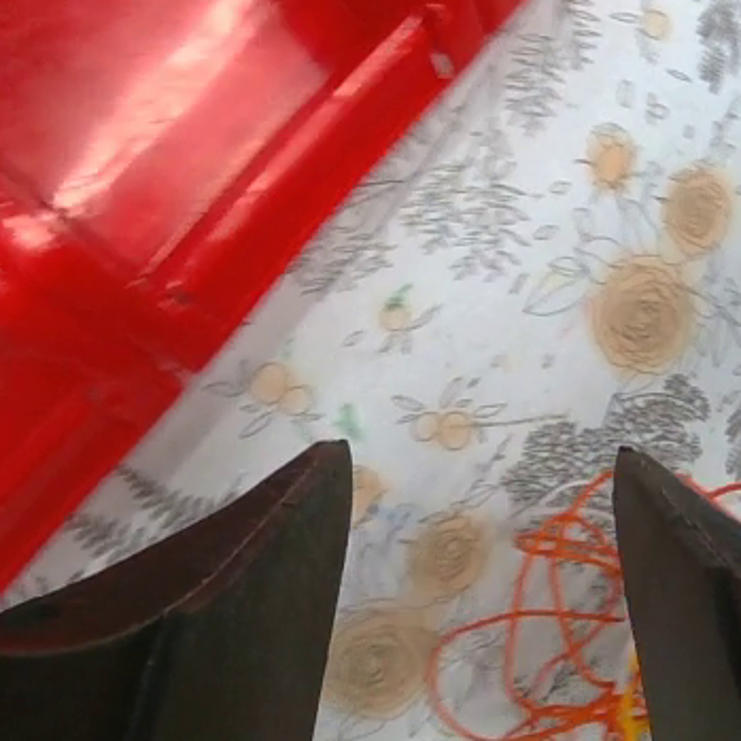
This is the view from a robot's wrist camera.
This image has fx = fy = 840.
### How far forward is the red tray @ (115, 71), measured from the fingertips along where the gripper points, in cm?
12.0 cm.

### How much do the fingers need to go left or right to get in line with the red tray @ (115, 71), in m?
0.099 m to the left.

